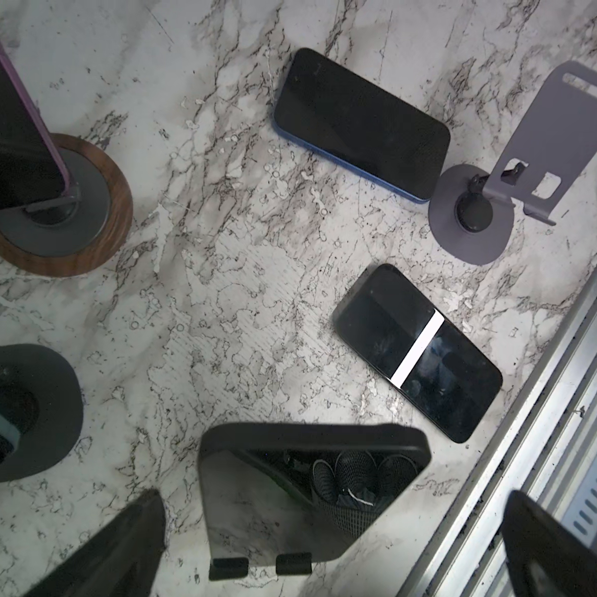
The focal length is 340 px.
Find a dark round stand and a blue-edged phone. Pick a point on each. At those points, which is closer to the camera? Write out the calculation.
Dark round stand: at (19, 377), depth ≈ 22.5 cm
Blue-edged phone: at (335, 113), depth ≈ 27.7 cm
Depths: 22.5 < 27.7
Answer: dark round stand
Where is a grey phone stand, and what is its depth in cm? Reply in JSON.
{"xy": [580, 103], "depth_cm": 20.9}
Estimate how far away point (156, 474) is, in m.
0.242
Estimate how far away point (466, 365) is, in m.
0.288
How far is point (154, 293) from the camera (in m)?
0.248
